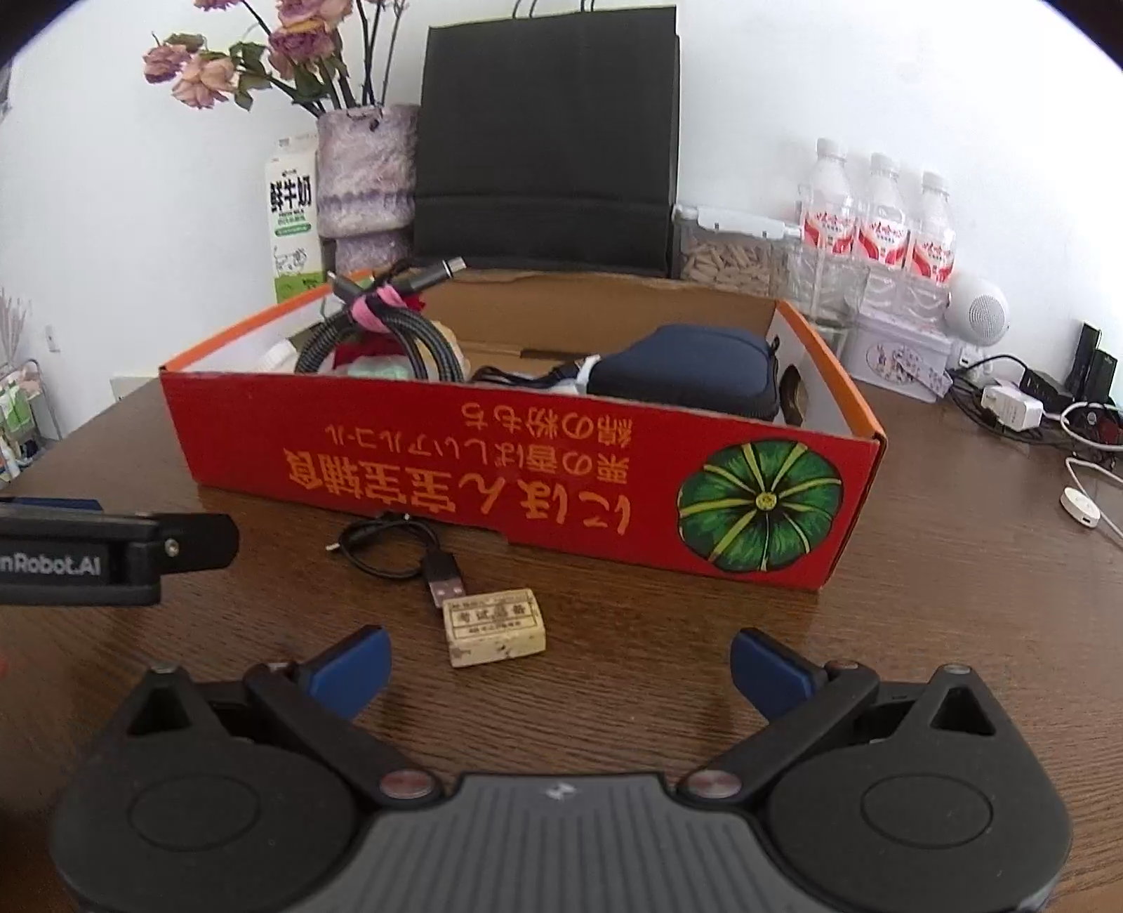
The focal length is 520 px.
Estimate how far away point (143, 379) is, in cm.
84.6
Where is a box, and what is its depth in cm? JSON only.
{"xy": [657, 486], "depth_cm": 18.0}
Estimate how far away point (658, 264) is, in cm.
42.8
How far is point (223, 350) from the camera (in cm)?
24.3
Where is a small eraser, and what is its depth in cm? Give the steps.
Pixel: (489, 626)
Endpoints: (445, 634), (542, 619)
Size in pixels = √((542 - 445)² + (634 - 619)²) = 98 px
True size ≈ 3.1 cm
Depth = focal length · true size / size in pixels = 520 · 3.1 / 98 = 16.4 cm
